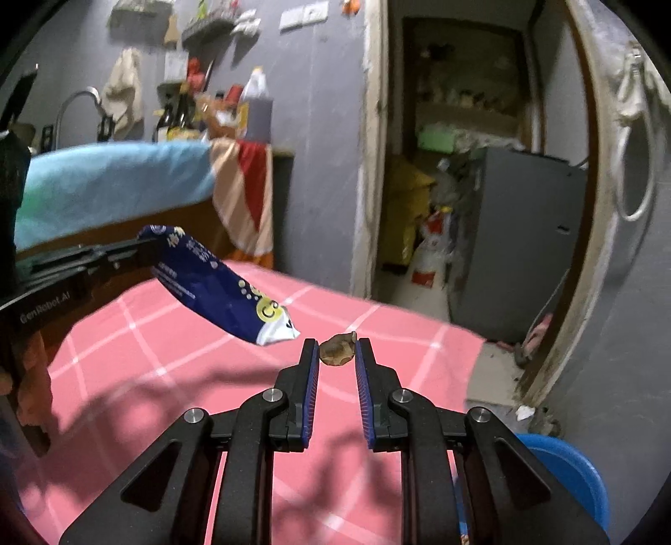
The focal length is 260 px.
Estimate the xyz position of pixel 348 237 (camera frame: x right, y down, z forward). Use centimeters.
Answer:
(4.4, -12.3, 73.9)

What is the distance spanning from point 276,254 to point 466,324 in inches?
33.95

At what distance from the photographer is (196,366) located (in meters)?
0.232

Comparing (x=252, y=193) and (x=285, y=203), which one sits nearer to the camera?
(x=252, y=193)

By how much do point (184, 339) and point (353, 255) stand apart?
56.1 centimetres

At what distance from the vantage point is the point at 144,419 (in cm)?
15.4

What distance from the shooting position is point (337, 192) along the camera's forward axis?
27.44 inches

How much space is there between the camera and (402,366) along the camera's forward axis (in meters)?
0.239

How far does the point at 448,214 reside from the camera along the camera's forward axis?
4.771 feet

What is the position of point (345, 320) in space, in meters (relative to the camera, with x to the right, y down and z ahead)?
(0.016, 0.053, 0.334)

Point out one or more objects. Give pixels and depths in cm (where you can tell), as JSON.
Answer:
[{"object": "pink checked cloth", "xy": [168, 369], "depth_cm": 21.8}, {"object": "grey cabinet", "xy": [516, 247], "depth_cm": 82.8}, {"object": "blue bucket", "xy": [570, 474]}, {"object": "blue cloth", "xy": [109, 185]}, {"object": "small brown crumpled scrap", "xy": [338, 350], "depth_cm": 12.4}]

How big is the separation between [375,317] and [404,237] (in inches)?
52.71

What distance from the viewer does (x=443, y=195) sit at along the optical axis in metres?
1.460

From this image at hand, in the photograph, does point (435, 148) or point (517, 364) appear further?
point (435, 148)

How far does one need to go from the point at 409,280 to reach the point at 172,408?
1.600 metres

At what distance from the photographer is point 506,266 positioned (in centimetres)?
86.9

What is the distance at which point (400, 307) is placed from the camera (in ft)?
4.414

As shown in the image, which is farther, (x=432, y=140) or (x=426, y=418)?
(x=432, y=140)
